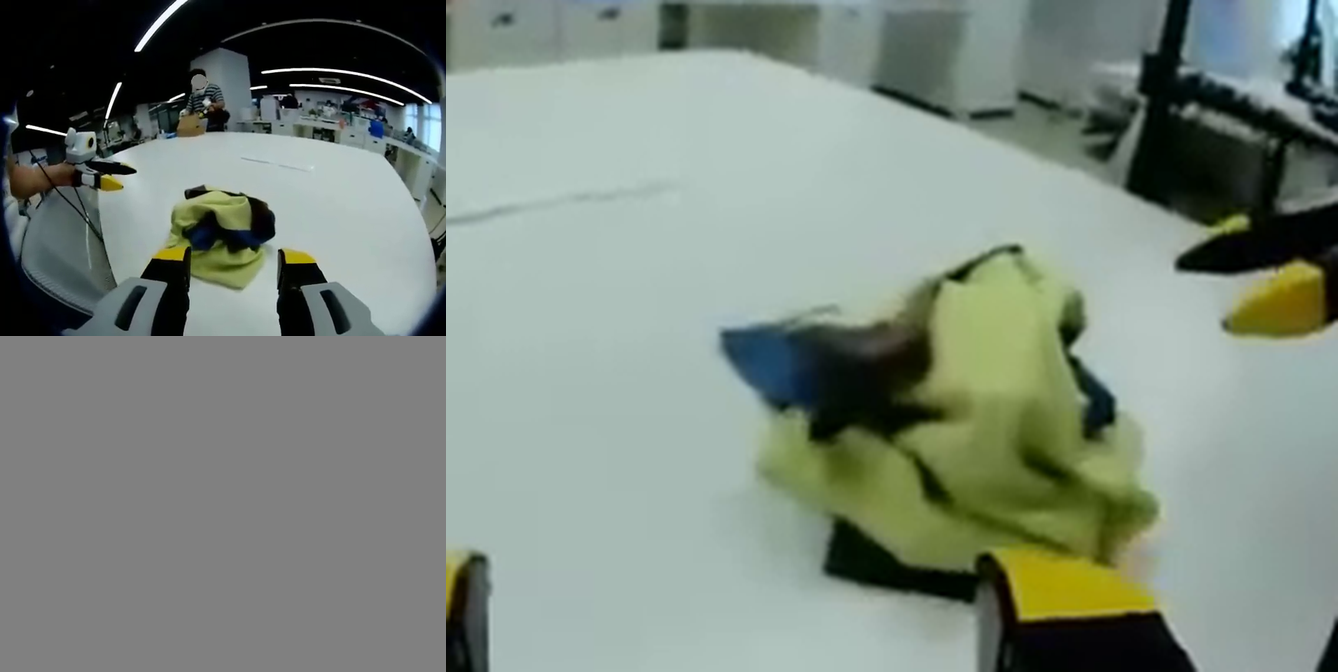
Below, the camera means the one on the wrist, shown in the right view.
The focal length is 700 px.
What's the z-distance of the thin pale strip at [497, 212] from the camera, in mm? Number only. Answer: 464
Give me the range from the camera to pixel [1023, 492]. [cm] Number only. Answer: 25.1
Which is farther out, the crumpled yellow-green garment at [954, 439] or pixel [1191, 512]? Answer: pixel [1191, 512]
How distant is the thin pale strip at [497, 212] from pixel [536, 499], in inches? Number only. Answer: 12.4
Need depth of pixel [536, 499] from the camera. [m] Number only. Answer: 0.244
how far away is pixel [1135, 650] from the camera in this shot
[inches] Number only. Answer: 3.3
